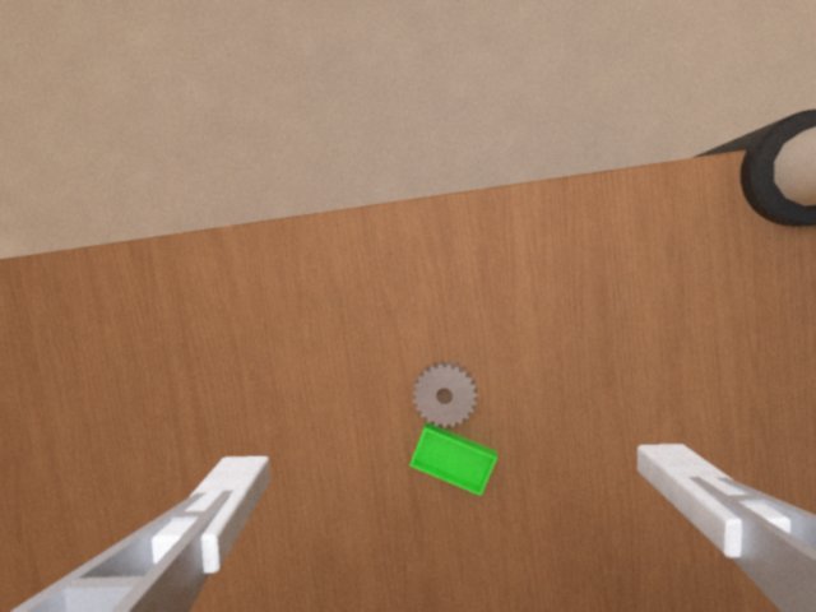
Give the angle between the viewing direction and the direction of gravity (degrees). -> 10
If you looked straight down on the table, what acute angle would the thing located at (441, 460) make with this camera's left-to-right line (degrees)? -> 21
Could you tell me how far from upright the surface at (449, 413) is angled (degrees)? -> 90
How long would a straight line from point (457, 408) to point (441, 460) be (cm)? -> 6.2
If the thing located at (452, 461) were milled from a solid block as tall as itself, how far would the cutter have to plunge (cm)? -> 1.2
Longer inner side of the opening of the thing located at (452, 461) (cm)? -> 6.6
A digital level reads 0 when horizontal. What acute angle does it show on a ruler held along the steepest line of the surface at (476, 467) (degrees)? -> 0
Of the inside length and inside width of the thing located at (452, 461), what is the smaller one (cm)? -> 3.5
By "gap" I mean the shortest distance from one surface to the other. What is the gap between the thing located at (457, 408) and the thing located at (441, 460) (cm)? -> 0.7
